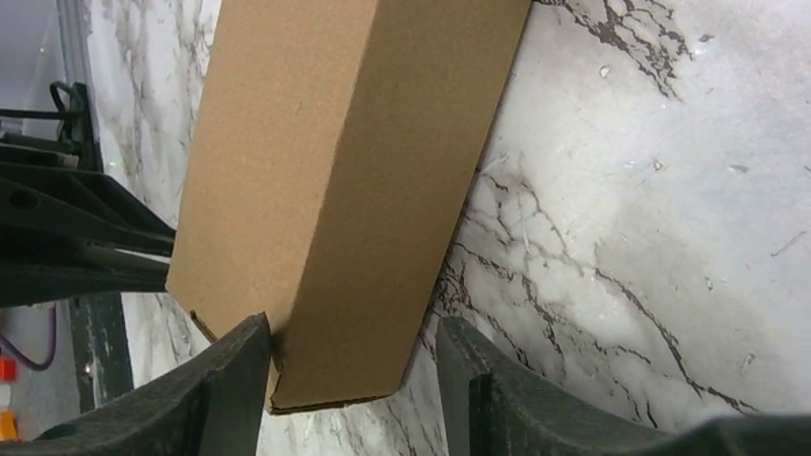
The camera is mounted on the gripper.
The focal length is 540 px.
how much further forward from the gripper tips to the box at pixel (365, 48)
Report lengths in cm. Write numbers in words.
Four centimetres.
